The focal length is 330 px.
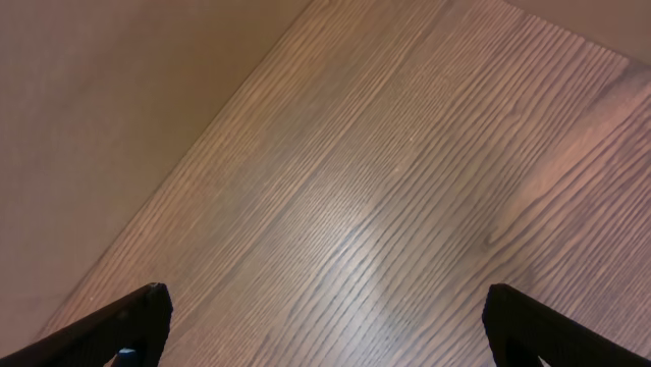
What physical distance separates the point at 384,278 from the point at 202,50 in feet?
1.118

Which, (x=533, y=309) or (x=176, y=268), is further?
(x=176, y=268)

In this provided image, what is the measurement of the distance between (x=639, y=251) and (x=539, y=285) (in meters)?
0.098

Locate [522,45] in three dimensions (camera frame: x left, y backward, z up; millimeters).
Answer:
(-236, -394, 165)

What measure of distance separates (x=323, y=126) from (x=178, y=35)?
0.195 metres

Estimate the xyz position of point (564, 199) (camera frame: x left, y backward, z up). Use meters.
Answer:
(-0.254, -0.350, -0.017)

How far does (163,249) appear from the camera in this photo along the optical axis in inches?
17.61

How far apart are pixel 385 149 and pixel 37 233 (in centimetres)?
41.3

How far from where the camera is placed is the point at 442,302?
356 mm

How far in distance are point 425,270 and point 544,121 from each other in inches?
8.43

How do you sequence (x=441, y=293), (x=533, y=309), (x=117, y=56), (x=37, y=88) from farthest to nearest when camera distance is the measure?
1. (x=441, y=293)
2. (x=117, y=56)
3. (x=37, y=88)
4. (x=533, y=309)

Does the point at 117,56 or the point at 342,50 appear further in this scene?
the point at 342,50

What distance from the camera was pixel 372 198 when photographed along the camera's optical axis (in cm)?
39.7

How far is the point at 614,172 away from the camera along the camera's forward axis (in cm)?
34.4

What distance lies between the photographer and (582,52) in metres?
0.377

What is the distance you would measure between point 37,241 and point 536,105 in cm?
59.2

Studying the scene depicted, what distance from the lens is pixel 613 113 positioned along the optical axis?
35.6cm

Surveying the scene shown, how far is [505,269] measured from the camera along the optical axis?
34.9 cm

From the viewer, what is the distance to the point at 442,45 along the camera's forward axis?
16.42 inches

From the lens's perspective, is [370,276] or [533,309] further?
[370,276]

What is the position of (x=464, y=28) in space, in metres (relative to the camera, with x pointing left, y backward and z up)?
(-0.175, -0.416, 0.196)

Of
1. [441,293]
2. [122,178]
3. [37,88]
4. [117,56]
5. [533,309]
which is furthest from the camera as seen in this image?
[122,178]

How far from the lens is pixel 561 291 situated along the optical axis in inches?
13.12
